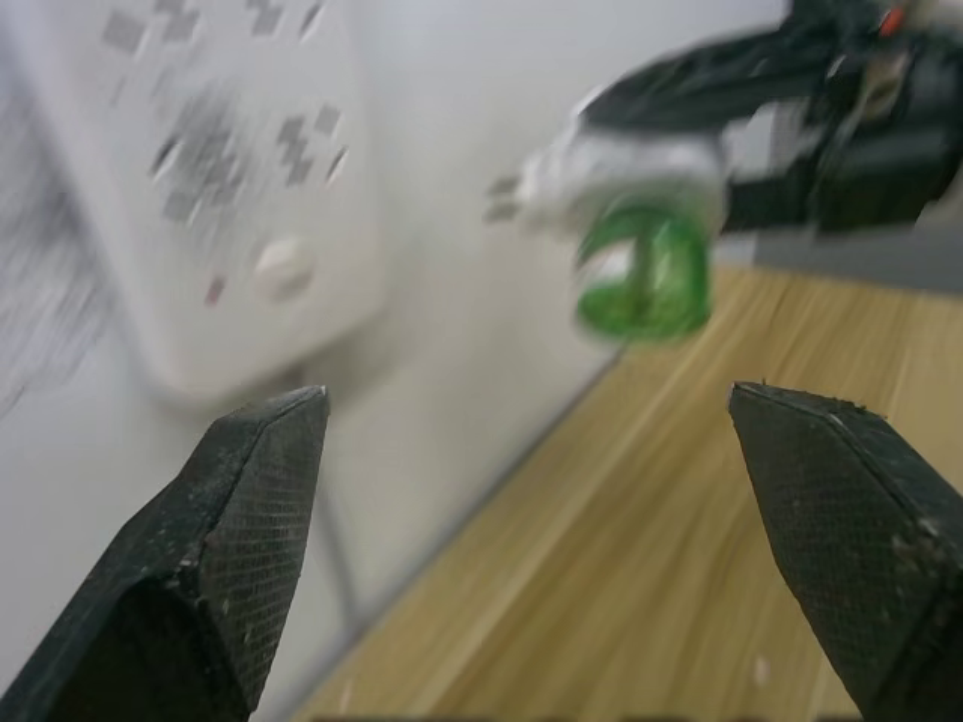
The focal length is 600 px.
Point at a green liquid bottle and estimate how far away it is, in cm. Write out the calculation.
Pixel: (643, 256)
Edge pixels: (644, 205), (644, 340)
Apparent span = 340 - 205 = 135 px
Actual span: about 4.2 cm
Distance = focal length * actual span / apparent span = 600 * 4.2 / 135 = 18.7 cm
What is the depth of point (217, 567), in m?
0.062
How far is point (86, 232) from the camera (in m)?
0.145
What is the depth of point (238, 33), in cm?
15.2
